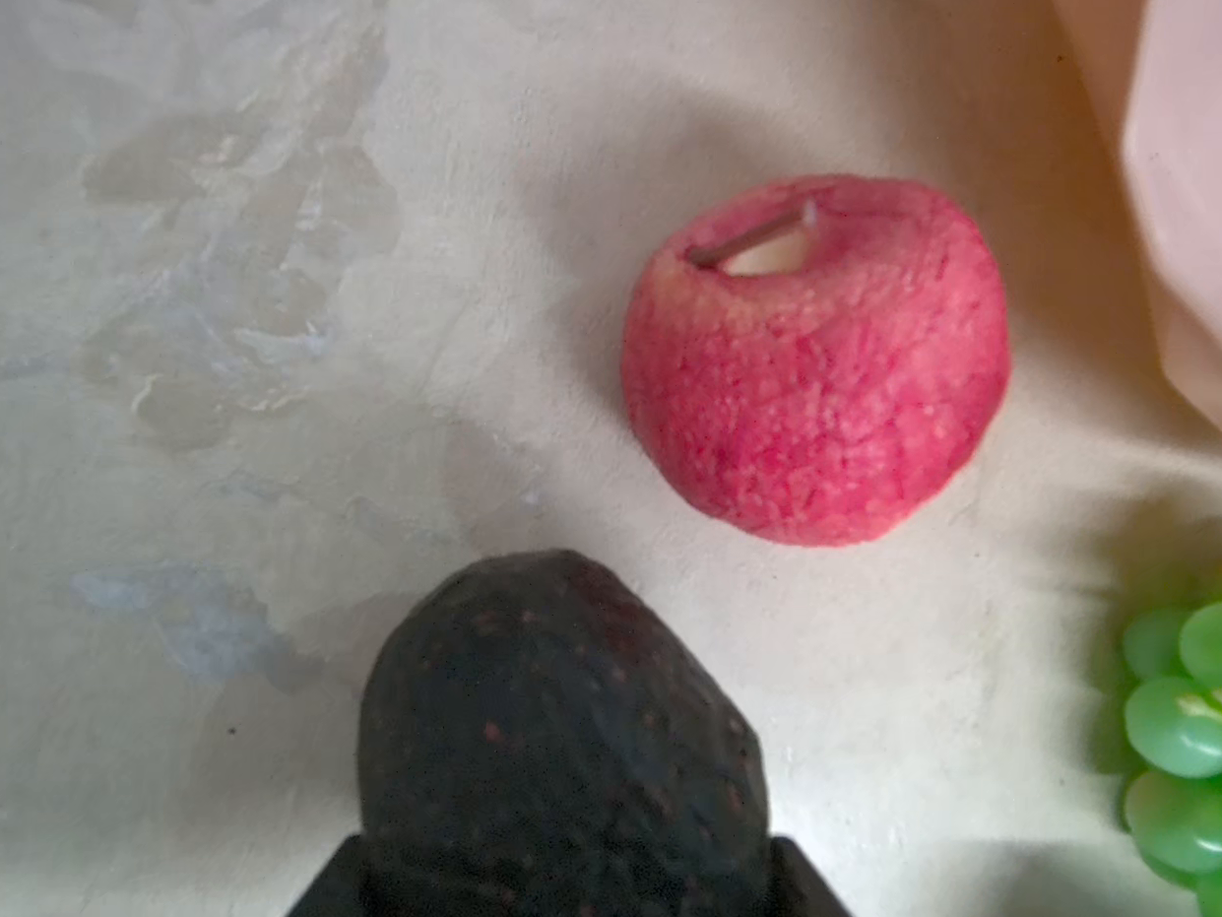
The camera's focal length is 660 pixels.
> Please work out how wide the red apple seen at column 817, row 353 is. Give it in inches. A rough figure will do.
Roughly 2 in.
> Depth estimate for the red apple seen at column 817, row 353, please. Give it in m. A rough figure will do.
Approximately 0.08 m.
